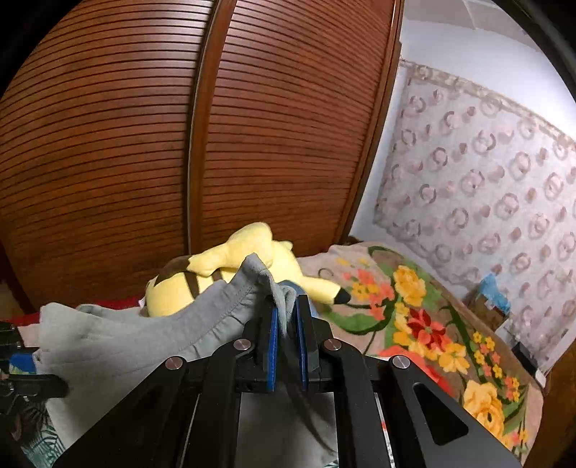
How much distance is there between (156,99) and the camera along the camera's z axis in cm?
45.9

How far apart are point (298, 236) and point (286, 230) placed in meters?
0.093

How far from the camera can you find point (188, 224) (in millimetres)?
744

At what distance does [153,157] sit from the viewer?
557mm

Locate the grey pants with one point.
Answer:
(144,338)

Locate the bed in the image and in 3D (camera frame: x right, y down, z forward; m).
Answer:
(414,298), at (0.437, 0.177, 0.668)

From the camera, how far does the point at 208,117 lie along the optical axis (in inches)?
22.18

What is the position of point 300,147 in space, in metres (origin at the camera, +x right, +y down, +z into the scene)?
(0.054, -0.389, 0.821)

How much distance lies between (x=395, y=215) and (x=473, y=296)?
0.939 metres

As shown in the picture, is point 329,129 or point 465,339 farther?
point 329,129

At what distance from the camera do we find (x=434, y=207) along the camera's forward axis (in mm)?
1428

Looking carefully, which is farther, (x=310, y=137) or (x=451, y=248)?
(x=451, y=248)

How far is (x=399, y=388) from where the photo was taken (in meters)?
0.057

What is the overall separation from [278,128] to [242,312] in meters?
0.743

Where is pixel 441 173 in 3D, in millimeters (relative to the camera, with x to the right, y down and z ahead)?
(1159, -551, 1317)

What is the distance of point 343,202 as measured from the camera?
1171mm

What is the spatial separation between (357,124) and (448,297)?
863 mm

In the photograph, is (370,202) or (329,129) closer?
(329,129)

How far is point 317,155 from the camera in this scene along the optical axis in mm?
892
